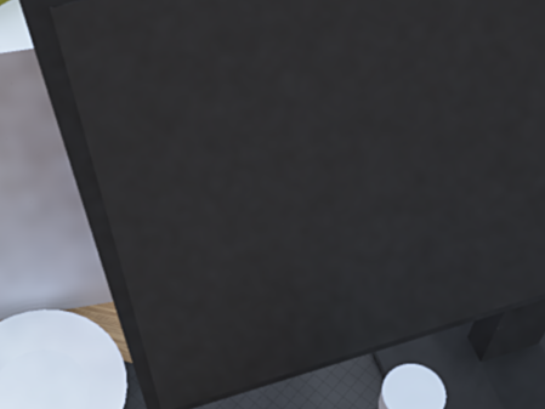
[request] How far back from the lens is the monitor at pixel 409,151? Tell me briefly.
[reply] The depth is 420 mm.
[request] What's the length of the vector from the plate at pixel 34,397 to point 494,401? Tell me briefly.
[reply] Looks like 387 mm.
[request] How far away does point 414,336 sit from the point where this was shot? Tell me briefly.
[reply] It's roughly 614 mm from the lens.
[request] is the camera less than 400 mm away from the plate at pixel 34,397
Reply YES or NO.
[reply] NO
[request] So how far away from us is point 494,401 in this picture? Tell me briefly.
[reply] Approximately 713 mm.
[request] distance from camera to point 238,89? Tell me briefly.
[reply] Looks like 343 mm.
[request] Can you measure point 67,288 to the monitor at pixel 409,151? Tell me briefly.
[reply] Looks like 418 mm.
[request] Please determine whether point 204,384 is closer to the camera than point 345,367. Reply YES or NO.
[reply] YES
